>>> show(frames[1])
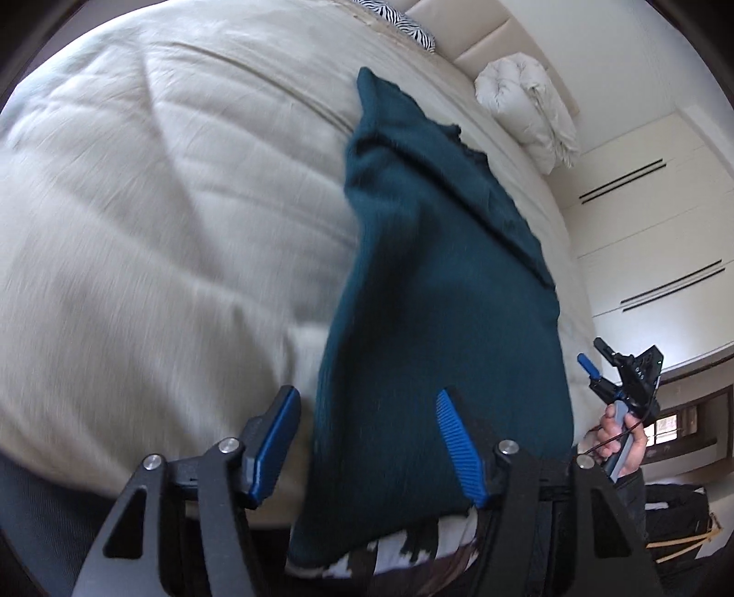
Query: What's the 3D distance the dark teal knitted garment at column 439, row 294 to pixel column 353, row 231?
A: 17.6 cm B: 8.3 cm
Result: B
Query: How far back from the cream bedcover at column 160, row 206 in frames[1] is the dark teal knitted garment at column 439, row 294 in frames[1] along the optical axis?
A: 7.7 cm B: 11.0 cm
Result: B
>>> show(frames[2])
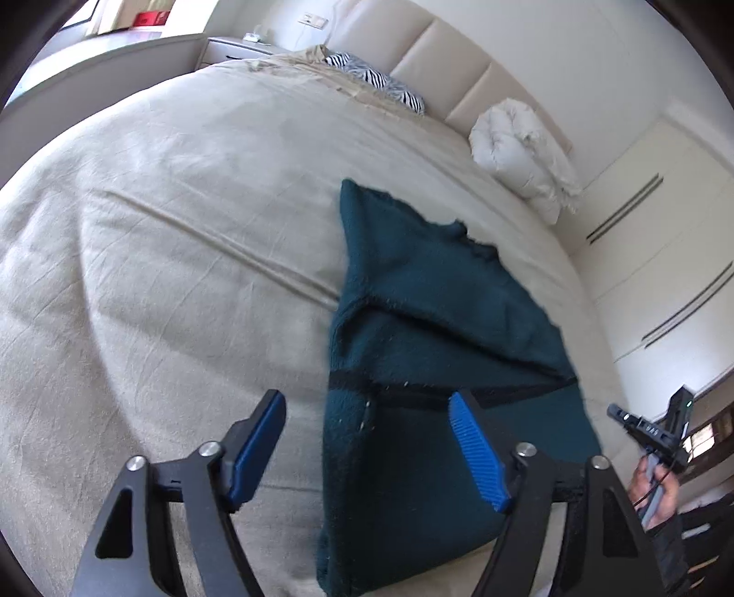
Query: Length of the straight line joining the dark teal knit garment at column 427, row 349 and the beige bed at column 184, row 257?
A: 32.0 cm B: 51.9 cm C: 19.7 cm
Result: C
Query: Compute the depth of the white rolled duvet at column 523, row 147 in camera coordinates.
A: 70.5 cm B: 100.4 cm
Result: B
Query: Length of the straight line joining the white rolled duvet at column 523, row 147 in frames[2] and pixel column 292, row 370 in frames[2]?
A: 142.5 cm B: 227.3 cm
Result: A
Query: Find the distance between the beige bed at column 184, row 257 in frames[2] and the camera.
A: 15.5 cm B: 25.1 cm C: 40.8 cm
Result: A
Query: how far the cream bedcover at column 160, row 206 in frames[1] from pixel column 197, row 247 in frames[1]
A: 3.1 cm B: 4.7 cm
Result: A
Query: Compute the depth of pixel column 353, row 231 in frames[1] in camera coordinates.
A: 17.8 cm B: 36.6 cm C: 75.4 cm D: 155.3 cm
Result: A
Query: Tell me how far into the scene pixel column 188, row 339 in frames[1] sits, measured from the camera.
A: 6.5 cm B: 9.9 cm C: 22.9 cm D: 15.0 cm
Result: B
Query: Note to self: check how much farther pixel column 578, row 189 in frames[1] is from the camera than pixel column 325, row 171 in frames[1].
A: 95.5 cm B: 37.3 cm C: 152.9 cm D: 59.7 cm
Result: C
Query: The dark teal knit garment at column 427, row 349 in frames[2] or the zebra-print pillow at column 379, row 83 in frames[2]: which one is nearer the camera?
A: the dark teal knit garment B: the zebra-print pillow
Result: A
